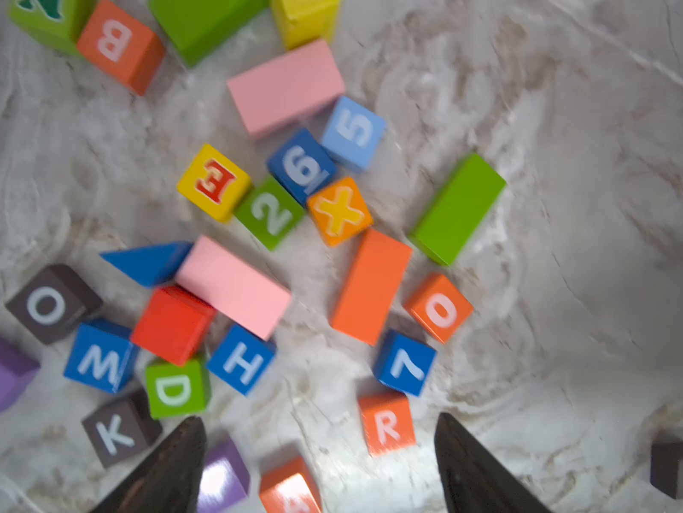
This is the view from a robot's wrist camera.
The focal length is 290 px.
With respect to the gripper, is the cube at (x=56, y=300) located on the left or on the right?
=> left
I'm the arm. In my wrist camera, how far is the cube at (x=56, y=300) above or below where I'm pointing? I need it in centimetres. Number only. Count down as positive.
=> -0.5
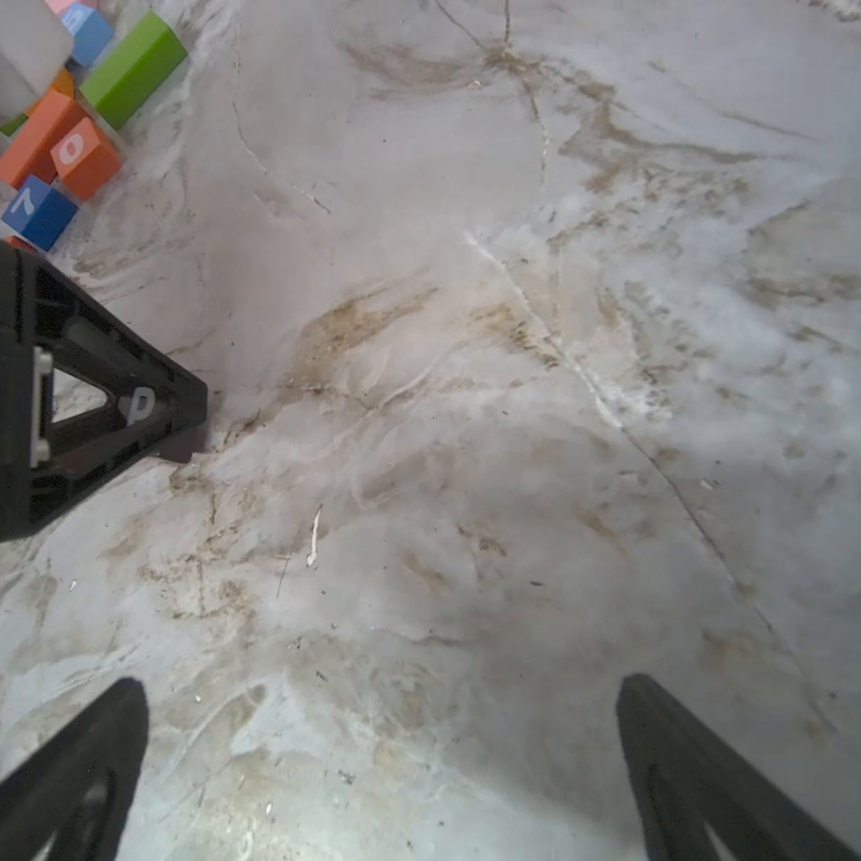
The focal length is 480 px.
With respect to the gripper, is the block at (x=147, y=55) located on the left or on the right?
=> left
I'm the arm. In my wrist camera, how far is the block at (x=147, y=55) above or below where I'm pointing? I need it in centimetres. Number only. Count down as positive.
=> -14.1
